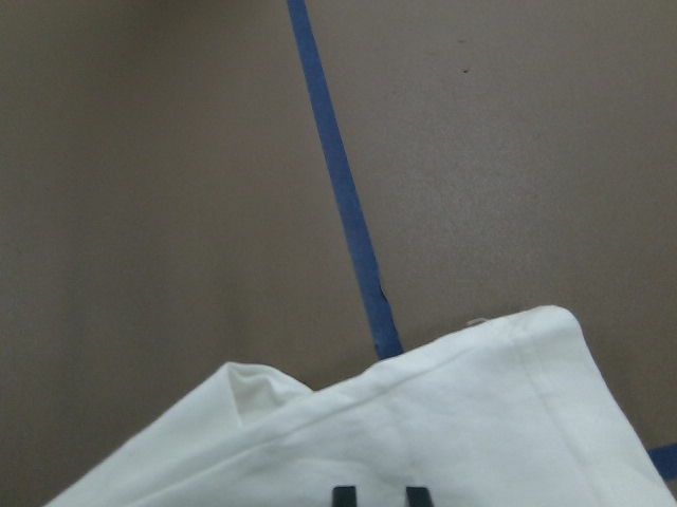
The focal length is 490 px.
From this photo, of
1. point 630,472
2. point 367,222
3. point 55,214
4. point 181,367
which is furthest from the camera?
point 55,214

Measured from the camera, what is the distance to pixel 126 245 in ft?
0.73

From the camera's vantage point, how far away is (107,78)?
276 millimetres

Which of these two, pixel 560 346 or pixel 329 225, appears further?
pixel 329 225

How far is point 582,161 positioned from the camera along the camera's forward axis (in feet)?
0.71

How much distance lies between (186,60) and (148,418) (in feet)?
0.64

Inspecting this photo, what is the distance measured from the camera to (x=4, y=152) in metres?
0.26

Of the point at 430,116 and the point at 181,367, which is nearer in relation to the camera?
the point at 181,367

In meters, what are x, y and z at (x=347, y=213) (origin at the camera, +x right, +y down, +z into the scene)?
(0.003, -0.017, 0.218)

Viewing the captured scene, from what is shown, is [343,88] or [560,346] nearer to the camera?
[560,346]

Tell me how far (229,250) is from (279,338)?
48 mm

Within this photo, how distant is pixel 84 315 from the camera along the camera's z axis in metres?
0.21

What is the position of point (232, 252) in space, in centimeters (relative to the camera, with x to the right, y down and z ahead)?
(-4.7, 0.0, 21.5)

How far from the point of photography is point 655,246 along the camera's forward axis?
7.63 inches

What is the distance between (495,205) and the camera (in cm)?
21.1

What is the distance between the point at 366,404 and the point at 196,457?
2.47 inches

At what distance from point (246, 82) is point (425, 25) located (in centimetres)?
10.2

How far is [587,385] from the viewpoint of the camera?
173 mm

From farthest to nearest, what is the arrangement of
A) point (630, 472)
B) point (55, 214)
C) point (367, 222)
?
1. point (55, 214)
2. point (367, 222)
3. point (630, 472)

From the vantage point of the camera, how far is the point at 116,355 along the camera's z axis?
19.9 cm

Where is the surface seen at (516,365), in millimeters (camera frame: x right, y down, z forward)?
(63, 41, 175)

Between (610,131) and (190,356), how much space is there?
0.682 ft

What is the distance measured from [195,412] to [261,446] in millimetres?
29
